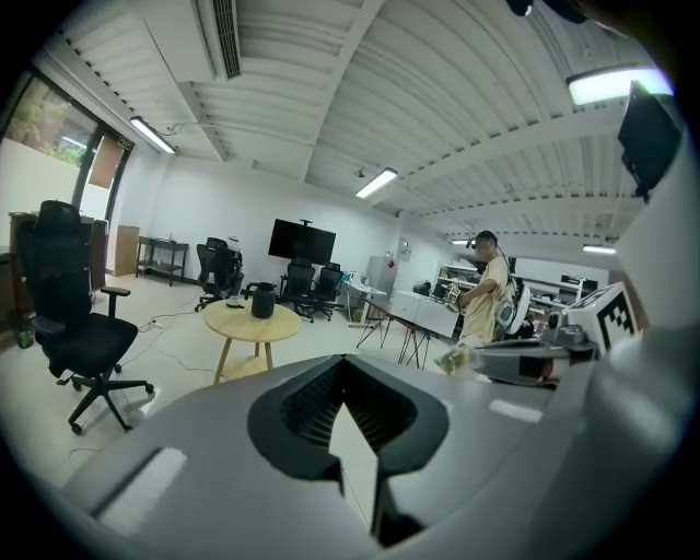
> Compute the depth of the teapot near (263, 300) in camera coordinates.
89.1 cm.
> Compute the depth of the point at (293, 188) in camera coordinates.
330.1 cm.
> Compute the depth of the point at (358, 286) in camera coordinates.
310.1 cm.
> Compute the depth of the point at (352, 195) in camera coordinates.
376.6 cm.
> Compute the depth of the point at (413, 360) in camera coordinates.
220.5 cm.
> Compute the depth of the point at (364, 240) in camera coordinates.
402.6 cm.
